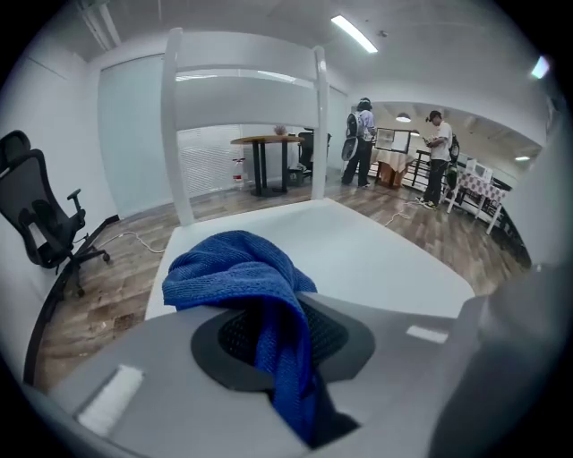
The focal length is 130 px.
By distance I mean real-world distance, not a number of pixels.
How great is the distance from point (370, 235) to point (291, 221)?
150 millimetres

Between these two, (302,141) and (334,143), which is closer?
(302,141)

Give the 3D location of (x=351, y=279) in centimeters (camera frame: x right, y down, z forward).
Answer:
(8.2, 6.3, 14.5)

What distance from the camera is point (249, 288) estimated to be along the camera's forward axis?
0.075 m

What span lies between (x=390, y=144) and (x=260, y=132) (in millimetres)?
2616

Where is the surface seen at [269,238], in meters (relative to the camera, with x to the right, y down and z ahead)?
(-0.021, 0.018, 0.215)

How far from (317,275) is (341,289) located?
0.032m

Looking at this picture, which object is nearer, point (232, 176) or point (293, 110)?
point (293, 110)

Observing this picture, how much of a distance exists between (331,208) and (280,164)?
261.2 cm

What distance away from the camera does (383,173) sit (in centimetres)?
267.6

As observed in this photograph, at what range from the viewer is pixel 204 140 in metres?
1.667

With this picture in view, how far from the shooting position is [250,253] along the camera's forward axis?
108mm

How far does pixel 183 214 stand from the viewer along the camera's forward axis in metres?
0.235

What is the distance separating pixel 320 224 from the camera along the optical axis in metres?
0.255

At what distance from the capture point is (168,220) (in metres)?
1.223

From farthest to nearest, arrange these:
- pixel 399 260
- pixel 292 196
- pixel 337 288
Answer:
pixel 292 196 > pixel 399 260 > pixel 337 288

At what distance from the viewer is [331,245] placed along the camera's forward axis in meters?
0.200

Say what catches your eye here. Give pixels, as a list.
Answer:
- frosted glass partition wall (133, 130)
- long ceiling strip light (354, 35)
